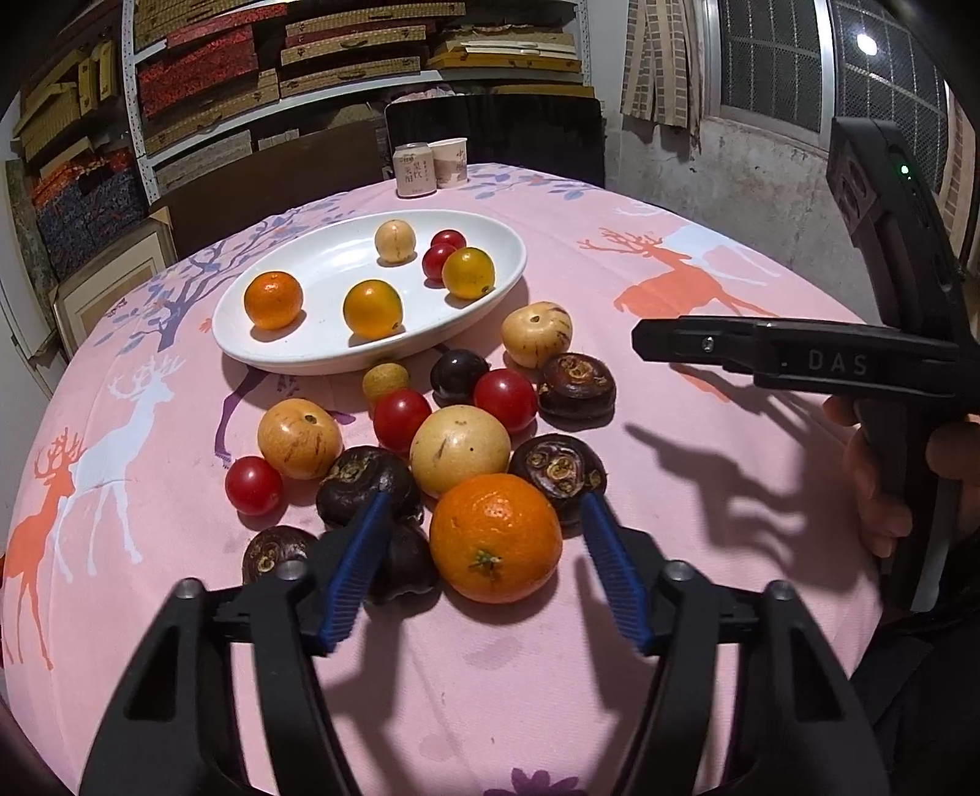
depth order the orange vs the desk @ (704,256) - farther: The desk
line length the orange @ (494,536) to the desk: 37.3 centimetres
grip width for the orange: 4.3 centimetres
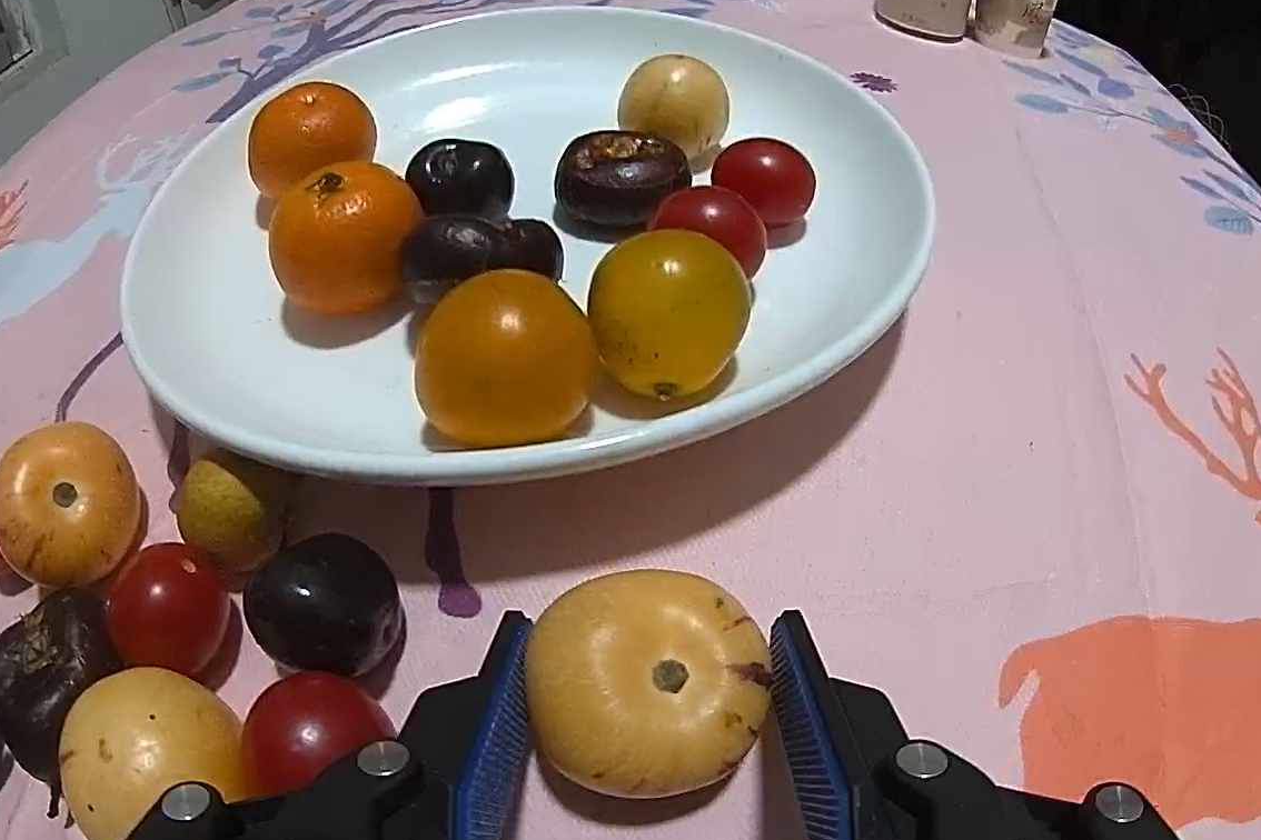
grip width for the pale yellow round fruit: 3.9 centimetres
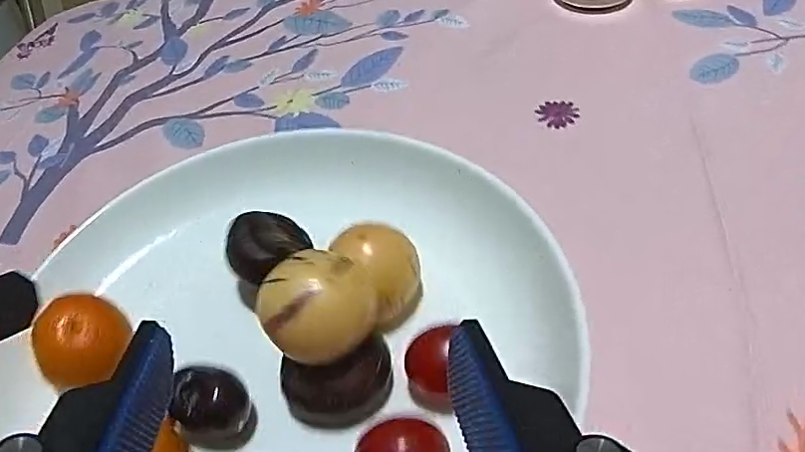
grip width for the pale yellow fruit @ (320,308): 4.6 centimetres
